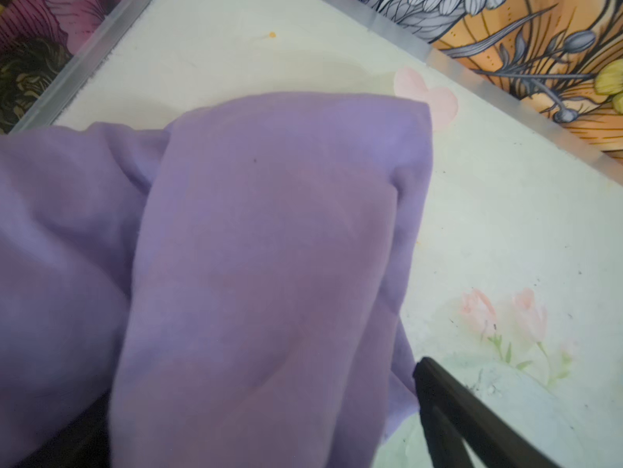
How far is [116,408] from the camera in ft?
0.221

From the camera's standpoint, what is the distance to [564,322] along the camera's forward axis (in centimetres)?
19.1

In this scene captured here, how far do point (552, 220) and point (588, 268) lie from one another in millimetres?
39

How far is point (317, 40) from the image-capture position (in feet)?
0.597

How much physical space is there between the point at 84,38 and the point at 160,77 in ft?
0.328

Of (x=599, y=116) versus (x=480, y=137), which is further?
(x=599, y=116)

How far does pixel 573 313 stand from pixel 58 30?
0.393 metres

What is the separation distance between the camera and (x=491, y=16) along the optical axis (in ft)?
0.661

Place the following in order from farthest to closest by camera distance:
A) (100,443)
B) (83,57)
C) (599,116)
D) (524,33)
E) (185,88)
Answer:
(599,116) > (524,33) > (83,57) > (185,88) > (100,443)

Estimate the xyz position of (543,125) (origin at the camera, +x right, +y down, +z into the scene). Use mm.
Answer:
(197, -87, 242)

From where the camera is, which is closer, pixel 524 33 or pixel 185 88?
pixel 185 88

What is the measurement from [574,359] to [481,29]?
0.742 feet

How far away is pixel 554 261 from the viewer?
19.8 cm

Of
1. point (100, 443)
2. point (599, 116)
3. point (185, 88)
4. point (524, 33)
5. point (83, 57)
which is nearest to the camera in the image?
point (100, 443)

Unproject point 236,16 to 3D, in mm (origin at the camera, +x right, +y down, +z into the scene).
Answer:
(-51, -137, 170)

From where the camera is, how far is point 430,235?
17.7cm

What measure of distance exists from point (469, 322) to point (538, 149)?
0.138 m

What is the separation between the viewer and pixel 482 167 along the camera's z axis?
0.198 meters

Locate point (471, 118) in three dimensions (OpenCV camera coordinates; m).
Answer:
(0.117, -0.080, 0.203)

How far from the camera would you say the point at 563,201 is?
0.210 meters

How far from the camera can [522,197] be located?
0.661 feet

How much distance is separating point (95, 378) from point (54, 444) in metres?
0.029

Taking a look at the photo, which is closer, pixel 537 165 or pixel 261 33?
pixel 261 33
